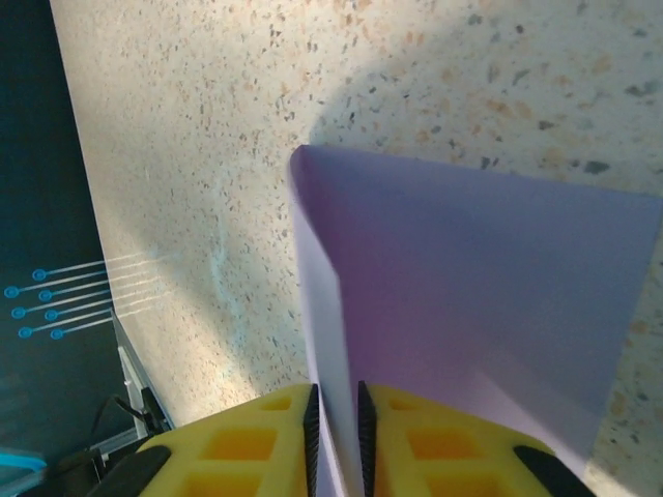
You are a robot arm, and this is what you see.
Query: How much left-right adjustment before the fingers are lined up with the paper plane at pixel <466, 289>?
Result: 3.0 cm right, approximately.
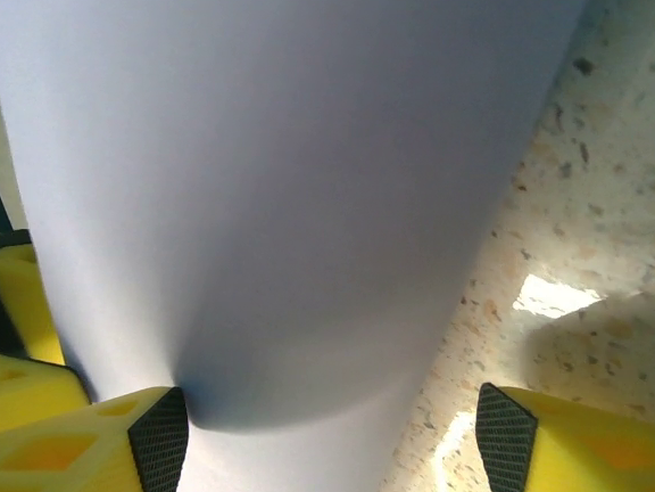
Query: How much left-right adjustment before the fingers are lined up with the paper at pixel <279, 170>?
Result: 1.1 cm left, approximately.
